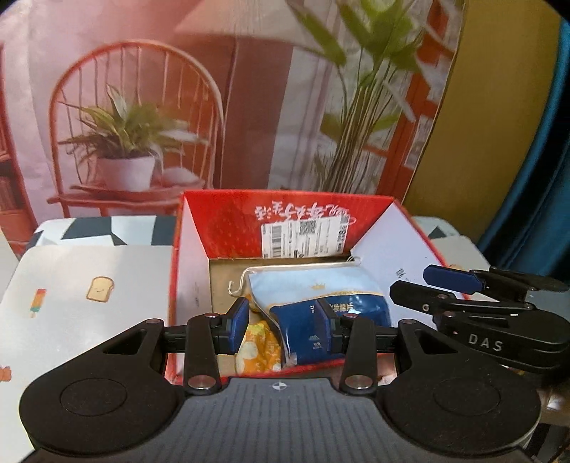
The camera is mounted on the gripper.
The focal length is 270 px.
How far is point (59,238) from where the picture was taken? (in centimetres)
About 36.5 cm from the camera.

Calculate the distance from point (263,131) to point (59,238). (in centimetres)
It comes to 46.0 cm.

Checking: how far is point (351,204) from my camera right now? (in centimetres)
Estimated at 36.1 cm.

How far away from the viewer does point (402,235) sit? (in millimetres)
Point (402,235) sits about 341 mm away.

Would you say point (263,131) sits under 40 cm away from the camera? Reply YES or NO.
NO

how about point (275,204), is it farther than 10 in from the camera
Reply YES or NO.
YES

